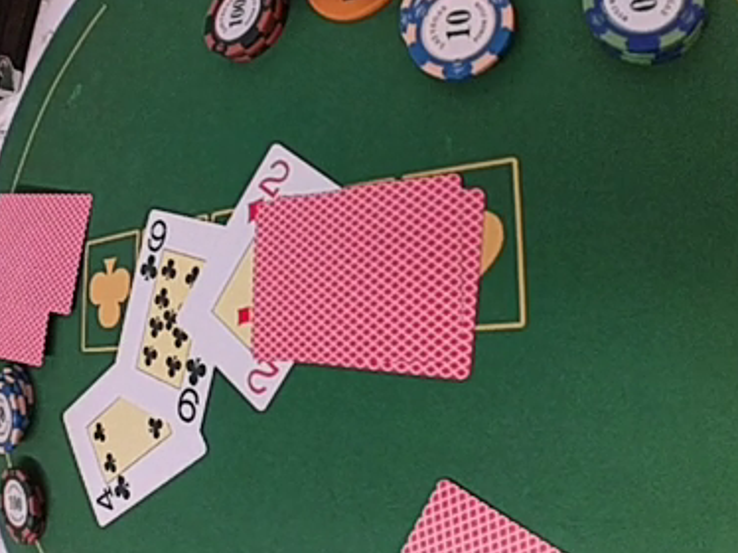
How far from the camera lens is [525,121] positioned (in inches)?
8.60

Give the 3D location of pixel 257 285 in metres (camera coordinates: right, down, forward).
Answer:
(-0.044, 0.003, 0.266)

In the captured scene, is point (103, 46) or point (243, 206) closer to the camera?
point (243, 206)

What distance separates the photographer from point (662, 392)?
185 mm

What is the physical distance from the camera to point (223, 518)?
26.1 cm

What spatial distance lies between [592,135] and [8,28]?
377 mm

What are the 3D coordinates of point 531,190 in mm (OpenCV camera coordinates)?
(52, -28, 214)

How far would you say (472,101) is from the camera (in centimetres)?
22.9

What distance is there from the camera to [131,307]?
0.995ft

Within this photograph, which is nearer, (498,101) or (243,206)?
(498,101)

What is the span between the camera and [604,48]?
207 mm

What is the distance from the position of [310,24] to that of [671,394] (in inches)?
7.88

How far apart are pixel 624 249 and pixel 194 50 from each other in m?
0.22

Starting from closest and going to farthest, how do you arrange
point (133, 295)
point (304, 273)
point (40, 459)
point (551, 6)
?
point (551, 6), point (304, 273), point (133, 295), point (40, 459)

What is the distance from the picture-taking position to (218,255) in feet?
0.91

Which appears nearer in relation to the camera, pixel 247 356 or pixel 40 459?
pixel 247 356

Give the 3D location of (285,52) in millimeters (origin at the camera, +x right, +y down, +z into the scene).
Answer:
(-36, -95, 277)

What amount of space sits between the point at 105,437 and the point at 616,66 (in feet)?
0.89

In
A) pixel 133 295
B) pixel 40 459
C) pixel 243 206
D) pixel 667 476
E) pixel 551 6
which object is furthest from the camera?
pixel 40 459

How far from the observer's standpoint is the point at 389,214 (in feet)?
0.79

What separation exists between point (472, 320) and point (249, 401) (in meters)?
0.10

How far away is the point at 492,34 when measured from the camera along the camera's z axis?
0.22 metres

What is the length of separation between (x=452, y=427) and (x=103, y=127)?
24.3 centimetres
